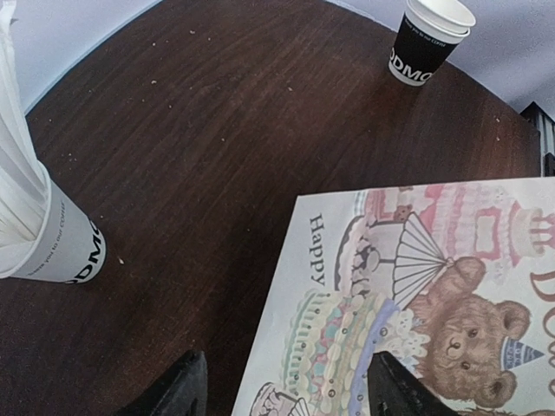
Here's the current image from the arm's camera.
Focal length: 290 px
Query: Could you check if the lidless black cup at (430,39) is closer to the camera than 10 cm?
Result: No.
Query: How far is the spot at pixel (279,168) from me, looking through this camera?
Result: Approx. 28.9 cm.
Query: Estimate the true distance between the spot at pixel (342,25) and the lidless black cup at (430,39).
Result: Approx. 17.3 cm.
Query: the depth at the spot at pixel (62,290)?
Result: Approx. 22.3 cm.
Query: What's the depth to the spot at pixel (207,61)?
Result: Approx. 33.5 cm.
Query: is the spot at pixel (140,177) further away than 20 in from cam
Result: No.
